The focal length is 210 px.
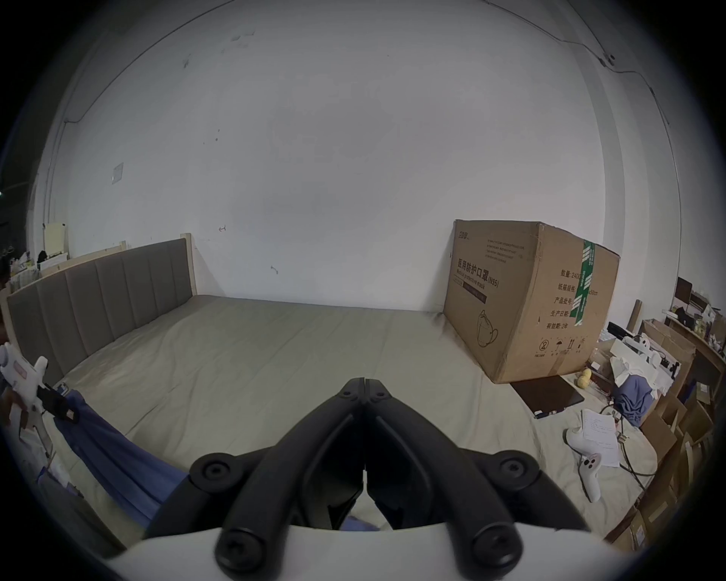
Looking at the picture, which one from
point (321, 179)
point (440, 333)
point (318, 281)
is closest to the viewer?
point (440, 333)

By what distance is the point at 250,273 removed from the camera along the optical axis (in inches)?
42.91

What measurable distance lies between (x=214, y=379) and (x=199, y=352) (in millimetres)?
175

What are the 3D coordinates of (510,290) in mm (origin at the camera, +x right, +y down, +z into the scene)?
(442, -2, 548)

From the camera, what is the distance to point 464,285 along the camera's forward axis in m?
0.89

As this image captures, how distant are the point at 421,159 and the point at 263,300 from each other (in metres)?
1.11

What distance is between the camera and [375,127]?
86.2 centimetres

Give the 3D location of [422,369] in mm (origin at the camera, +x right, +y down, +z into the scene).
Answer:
(191, 248, 635)

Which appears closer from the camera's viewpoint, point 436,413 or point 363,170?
point 436,413

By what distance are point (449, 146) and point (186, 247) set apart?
5.159 ft

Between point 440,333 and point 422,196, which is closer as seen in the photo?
point 440,333

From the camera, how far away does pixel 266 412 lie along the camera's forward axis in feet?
1.37

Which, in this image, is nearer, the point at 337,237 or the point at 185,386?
the point at 185,386

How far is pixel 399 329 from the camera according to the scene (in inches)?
35.36

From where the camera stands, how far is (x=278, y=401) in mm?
460

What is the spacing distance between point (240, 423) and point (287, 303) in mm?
756

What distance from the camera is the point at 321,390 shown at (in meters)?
0.52

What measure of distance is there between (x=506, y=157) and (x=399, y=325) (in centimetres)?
109.1

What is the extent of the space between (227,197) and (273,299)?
639 mm

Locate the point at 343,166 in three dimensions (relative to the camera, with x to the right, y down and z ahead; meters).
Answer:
(-0.090, -0.601, 0.930)

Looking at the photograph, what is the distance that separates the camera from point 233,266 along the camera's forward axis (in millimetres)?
1079

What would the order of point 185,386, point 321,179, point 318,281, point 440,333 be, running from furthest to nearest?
point 318,281
point 321,179
point 440,333
point 185,386

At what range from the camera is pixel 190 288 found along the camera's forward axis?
1.05m
